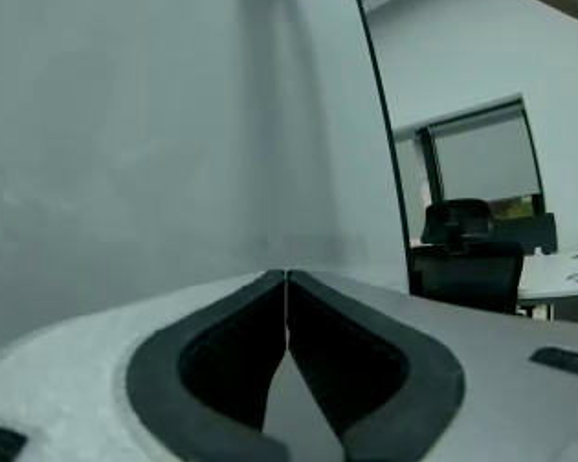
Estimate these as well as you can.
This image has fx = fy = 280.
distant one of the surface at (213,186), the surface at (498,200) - the surface at (498,200)
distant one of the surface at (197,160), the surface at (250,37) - the surface at (250,37)
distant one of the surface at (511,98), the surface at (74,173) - the surface at (511,98)
